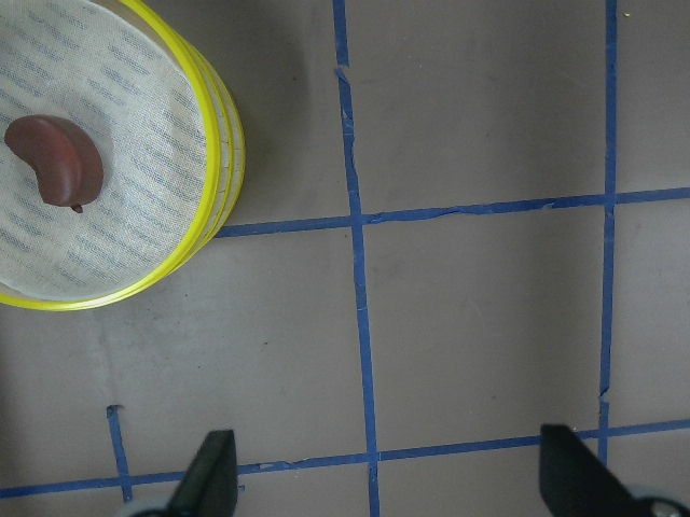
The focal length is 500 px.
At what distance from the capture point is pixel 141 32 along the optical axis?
12.56 inches

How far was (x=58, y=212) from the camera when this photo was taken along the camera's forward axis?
359 millimetres

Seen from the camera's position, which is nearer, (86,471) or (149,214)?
(149,214)

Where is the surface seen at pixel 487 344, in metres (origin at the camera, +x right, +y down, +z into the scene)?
(0.136, 0.083, 0.485)

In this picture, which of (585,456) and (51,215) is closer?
(585,456)

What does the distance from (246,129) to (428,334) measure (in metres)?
0.252

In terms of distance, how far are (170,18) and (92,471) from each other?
0.429 m

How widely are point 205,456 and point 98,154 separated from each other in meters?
0.290

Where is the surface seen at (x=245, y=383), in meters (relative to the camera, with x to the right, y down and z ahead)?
(-0.098, 0.120, 0.481)

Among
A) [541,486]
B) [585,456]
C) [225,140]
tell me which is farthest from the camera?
[225,140]

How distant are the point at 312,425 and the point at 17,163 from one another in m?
0.336

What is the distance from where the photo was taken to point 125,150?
0.352m

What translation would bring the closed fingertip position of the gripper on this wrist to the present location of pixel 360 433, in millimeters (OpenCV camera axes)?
(1, 116, 337)

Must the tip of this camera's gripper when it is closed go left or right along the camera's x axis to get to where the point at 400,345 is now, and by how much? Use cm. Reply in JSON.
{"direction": "right", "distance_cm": 3.9}

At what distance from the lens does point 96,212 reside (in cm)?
35.9

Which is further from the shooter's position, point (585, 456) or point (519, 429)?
point (519, 429)

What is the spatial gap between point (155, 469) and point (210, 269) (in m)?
0.211

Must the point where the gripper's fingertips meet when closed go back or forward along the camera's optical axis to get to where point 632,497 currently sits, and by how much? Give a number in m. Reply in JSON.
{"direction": "back", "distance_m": 0.047}

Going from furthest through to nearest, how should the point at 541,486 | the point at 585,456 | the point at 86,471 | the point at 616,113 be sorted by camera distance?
the point at 86,471 > the point at 616,113 > the point at 541,486 > the point at 585,456

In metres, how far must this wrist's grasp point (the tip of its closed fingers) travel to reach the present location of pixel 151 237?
0.261

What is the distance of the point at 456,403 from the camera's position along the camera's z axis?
0.496 metres

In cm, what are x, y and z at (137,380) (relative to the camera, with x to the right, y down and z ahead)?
(-19.9, 11.6, 47.6)

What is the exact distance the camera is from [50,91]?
13.49 inches

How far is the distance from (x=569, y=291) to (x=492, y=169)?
141 mm

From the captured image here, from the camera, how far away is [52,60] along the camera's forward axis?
1.108ft

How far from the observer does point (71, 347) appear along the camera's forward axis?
1.530 ft

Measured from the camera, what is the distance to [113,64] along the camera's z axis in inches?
13.36
